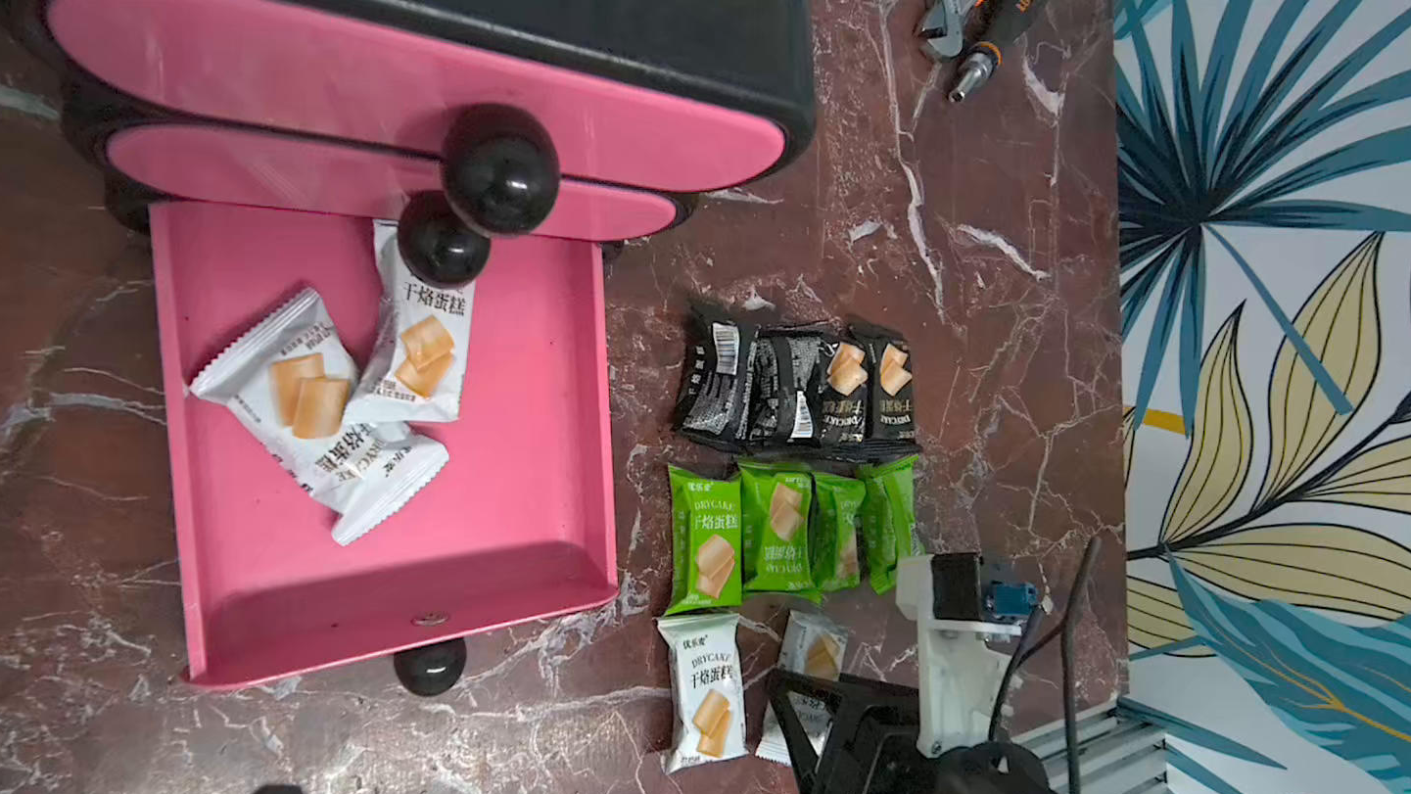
With respect to the picture, does the green cookie packet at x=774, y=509 head down or up to reach the round black knob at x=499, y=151? up
hey, quick one: if someone slid the green cookie packet over to the round black knob, would it be getting closer to the camera or farther from it? closer
Which direction, right or left, gets the green cookie packet over to the round black knob? left
Quick check: is the round black knob more than 1.7 centimetres wide? yes
